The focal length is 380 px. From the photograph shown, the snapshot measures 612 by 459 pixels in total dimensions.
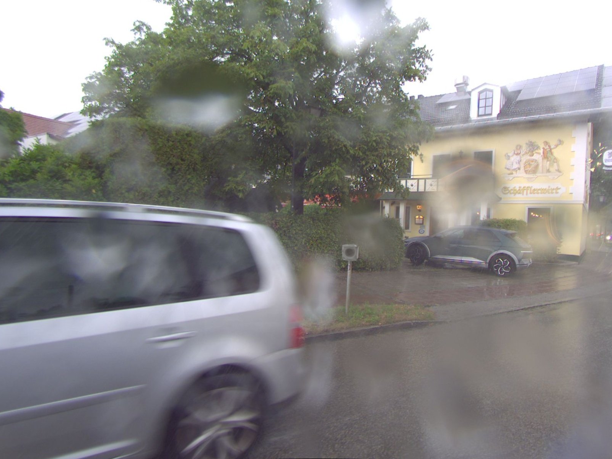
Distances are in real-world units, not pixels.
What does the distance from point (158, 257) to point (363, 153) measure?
7514 millimetres

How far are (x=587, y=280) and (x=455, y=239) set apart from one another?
13.9ft

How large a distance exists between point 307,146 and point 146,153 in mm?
3800

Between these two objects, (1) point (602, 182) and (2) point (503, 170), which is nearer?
(2) point (503, 170)

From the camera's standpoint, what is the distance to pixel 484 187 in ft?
62.0

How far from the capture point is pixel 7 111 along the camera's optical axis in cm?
820

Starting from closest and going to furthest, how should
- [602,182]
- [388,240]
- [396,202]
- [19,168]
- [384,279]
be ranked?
[19,168]
[384,279]
[388,240]
[396,202]
[602,182]

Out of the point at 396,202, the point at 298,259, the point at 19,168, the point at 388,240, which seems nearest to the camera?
the point at 298,259

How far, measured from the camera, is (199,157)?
33.2ft

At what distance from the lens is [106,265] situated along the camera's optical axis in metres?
2.24

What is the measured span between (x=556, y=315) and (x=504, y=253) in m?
8.31

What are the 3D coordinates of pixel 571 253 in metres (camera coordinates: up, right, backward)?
(-1.09, 12.82, -17.66)

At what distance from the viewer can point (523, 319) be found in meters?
18.7

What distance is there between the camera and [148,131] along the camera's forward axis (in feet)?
25.5

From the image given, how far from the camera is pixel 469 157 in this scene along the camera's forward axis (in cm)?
2059

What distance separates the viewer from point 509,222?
15.8 metres

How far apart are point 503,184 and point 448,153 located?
358 centimetres

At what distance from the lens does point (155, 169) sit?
8.07 m

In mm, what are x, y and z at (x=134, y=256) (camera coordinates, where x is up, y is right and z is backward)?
(-155, -997, -2237)

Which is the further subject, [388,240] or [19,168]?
[388,240]

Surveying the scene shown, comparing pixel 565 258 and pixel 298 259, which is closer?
pixel 298 259

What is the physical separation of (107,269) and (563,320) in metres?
20.9

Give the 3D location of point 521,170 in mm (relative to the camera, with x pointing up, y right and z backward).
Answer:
(2950, 11105, -19000)
